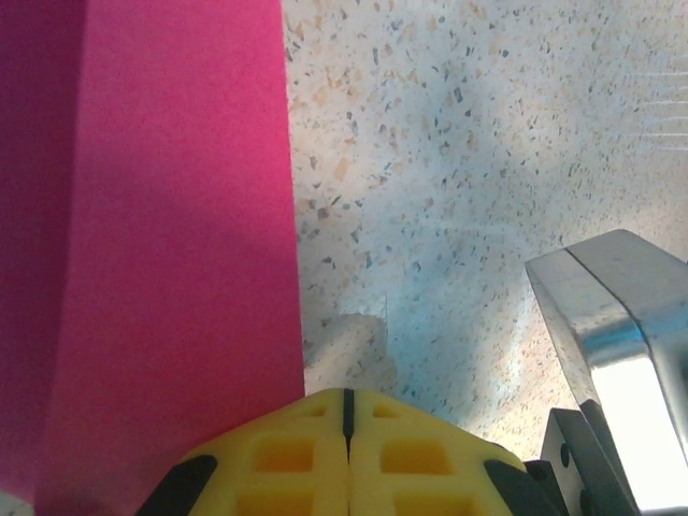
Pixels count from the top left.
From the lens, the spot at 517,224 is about 16.7 centimeters away.
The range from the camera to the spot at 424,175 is 12.0 centimeters.
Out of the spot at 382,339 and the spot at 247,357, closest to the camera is the spot at 247,357.
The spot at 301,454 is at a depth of 6.9 centimeters.
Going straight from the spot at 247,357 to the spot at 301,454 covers 1.9 centimeters.
